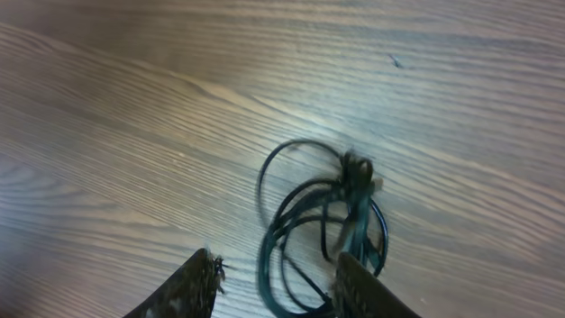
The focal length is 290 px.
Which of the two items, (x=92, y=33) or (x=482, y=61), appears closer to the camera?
(x=482, y=61)

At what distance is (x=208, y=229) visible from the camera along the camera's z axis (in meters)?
0.32

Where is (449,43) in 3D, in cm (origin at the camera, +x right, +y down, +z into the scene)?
(15.7, -10.9, 27.4)

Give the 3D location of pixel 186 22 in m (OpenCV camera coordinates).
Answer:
(-0.104, -0.148, 0.316)

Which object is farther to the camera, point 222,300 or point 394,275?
point 222,300

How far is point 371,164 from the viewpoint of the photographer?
11.31 inches

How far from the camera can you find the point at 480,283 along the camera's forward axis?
0.27 meters

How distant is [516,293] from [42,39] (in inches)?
22.70

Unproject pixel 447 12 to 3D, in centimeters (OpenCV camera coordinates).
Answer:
(15.5, -13.9, 27.4)

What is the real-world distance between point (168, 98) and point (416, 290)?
1.060 feet

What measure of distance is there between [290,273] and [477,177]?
20.3 centimetres

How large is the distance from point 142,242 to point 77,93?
0.629 feet

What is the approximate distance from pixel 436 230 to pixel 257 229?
17.6cm

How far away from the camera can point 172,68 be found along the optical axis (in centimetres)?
32.0

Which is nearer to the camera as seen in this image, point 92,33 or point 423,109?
point 423,109

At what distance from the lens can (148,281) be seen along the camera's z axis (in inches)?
12.95

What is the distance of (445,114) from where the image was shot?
0.28m

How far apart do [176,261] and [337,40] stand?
292 millimetres

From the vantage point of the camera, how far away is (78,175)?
0.34m

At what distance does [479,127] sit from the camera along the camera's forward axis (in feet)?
0.89

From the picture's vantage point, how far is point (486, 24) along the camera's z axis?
0.27 m
